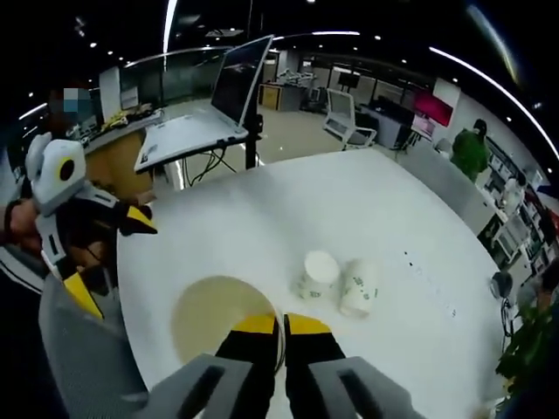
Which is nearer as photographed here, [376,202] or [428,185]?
[376,202]

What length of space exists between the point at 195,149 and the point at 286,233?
10.67 inches

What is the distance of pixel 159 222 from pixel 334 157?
2.193 ft

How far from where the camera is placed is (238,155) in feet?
6.990

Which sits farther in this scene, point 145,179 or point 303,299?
point 145,179

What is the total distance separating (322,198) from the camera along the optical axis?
0.490 metres

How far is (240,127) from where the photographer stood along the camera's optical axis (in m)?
0.353

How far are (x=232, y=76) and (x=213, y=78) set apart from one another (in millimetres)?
5497

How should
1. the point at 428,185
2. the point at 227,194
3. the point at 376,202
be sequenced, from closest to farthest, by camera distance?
the point at 227,194
the point at 376,202
the point at 428,185

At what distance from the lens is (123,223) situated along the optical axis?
0.577ft

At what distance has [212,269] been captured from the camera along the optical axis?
0.312 m

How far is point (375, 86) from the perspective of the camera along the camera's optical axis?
10.858ft

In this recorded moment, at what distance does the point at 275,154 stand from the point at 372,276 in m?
2.210

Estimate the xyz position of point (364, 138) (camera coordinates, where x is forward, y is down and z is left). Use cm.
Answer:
(168.3, -91.7, -91.3)

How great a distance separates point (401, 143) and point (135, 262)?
442.5 centimetres

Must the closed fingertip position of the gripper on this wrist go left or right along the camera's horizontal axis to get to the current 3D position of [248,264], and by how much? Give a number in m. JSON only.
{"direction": "left", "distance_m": 0.070}

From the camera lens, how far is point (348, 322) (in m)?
0.265

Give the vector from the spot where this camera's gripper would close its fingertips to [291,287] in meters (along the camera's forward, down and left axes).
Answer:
(0.178, 0.058, -0.008)

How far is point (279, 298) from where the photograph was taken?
0.290 m

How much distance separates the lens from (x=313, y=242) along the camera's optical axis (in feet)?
1.251

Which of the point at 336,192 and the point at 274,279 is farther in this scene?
the point at 336,192

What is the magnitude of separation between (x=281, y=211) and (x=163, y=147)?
1.080ft

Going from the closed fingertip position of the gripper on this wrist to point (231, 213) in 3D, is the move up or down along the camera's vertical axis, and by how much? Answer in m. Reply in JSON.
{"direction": "up", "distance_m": 0.077}

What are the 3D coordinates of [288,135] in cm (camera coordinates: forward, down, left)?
(281.1, -145.4, -14.0)

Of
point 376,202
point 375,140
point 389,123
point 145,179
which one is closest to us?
point 376,202

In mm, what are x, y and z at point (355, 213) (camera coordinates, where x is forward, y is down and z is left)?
(464, -25, -201)

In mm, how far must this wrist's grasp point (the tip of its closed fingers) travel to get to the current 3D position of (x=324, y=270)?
126
